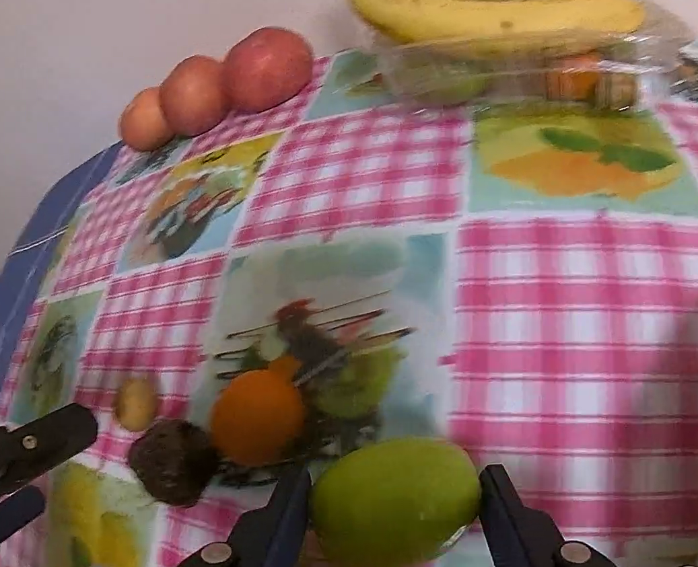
**Which is the more distant of the spot at (x=680, y=355) and the spot at (x=288, y=252)?**
It's the spot at (x=288, y=252).

**Need the camera-distance difference: the spot at (x=182, y=254) minus the spot at (x=511, y=268).**
My estimate is 92mm.

**Does the spot at (x=354, y=139) or the spot at (x=293, y=27) sit farther from the camera?**
The spot at (x=293, y=27) is more distant.

**Give me the depth of the spot at (x=618, y=232).**
142mm from the camera.

